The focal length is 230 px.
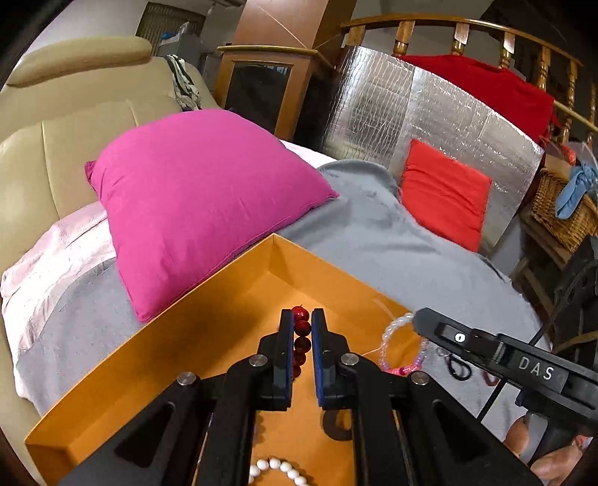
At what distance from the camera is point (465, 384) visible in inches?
8.57

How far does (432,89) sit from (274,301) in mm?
1002

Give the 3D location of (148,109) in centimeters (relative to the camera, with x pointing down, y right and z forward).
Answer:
(-38.1, -38.7, 40.7)

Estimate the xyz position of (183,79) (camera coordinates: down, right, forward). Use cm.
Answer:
(-62.0, -40.2, 54.8)

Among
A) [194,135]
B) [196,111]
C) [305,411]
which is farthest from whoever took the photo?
[196,111]

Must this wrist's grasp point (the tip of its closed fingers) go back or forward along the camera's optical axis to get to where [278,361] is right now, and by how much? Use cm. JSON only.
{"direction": "back", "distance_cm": 5.2}

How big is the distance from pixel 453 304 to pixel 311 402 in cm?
32.6

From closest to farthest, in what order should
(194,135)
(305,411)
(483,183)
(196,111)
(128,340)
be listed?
(128,340) < (305,411) < (194,135) < (196,111) < (483,183)

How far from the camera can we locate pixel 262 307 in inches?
10.02

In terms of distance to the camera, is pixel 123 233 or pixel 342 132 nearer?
pixel 123 233

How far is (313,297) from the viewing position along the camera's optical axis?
0.916 ft

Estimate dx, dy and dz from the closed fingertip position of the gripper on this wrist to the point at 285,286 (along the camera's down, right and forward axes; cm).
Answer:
(0.1, -1.6, 15.6)

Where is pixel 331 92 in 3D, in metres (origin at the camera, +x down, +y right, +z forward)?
(-0.714, 0.141, 0.802)

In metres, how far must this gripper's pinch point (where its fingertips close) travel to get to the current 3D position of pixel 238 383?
0.068

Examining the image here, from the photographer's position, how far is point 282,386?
0.068 meters

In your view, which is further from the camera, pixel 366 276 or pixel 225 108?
pixel 225 108

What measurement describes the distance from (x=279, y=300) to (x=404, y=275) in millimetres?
247

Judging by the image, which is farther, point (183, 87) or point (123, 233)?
point (183, 87)

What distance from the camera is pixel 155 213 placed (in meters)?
0.217

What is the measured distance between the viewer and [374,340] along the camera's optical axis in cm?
25.2

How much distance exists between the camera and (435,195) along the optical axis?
28.54 inches

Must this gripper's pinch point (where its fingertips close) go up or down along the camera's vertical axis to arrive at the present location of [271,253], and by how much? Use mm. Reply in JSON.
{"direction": "up", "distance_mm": 39}

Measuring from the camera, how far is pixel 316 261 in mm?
249

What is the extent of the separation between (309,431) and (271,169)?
0.341 meters

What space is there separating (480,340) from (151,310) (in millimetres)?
261

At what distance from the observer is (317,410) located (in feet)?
0.579

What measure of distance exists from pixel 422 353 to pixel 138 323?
282mm
